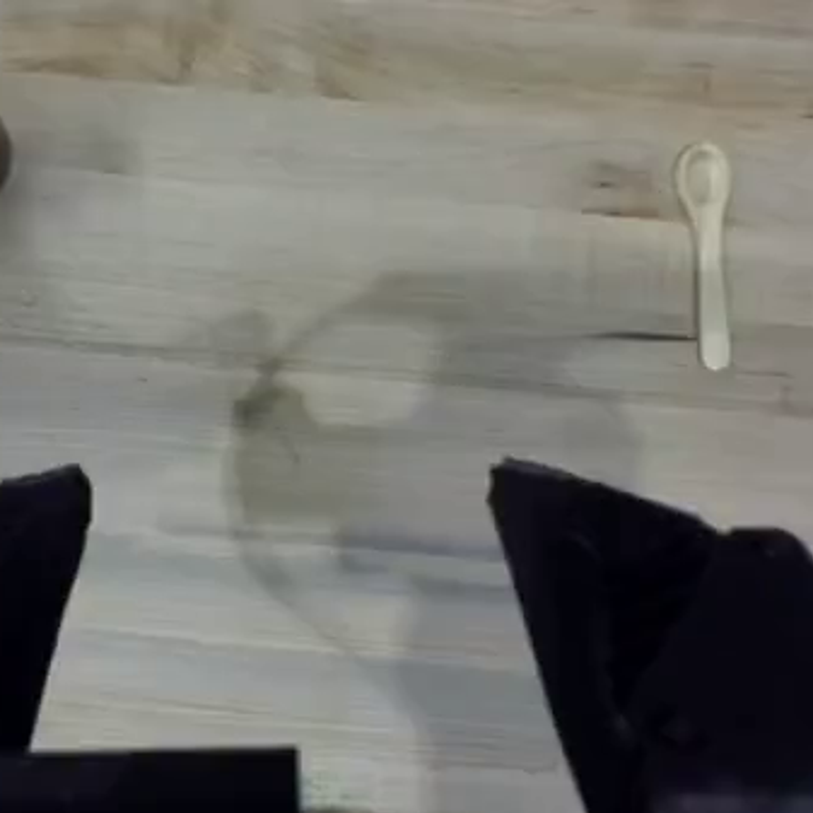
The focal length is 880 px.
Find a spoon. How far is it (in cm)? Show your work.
Location: (703, 177)
Opposite edges: (703, 143), (703, 363)
Apparent span = 363 - 143 = 220 px
Real span ~ 10.9 cm
Depth = focal length * real span / apparent span = 880 * 10.9 / 220 = 43.6 cm
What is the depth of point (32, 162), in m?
0.443
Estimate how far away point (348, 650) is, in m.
0.462
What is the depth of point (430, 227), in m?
0.442
